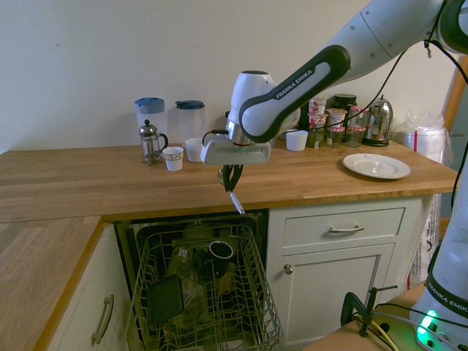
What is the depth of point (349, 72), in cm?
54.8
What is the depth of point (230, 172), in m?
0.838
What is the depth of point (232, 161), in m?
0.811
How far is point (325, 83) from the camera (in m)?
0.551
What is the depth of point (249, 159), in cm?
83.0
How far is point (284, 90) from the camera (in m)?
0.582
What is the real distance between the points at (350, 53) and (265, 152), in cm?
36.0
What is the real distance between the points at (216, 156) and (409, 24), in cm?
49.2
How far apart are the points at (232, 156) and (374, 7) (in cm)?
45.2
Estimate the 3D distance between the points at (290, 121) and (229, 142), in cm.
17.9
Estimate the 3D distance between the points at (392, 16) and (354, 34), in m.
0.063
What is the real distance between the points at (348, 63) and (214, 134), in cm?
36.0
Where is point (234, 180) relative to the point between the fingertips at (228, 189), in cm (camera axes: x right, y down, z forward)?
1.8, -2.9, -2.4
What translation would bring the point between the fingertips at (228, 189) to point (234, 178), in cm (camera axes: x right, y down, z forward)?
1.8, -3.3, -2.7
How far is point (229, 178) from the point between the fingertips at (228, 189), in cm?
4.8
